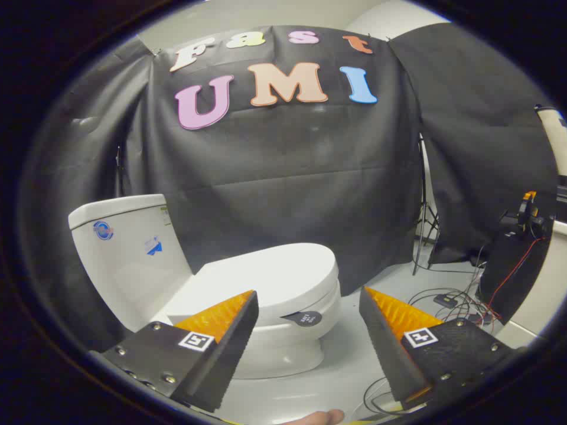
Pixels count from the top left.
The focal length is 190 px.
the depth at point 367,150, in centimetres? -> approximately 78.9 centimetres
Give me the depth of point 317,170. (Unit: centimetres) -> approximately 80.8 centimetres
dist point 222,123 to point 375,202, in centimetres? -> approximately 82.5 centimetres
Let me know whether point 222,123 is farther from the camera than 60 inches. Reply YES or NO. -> NO
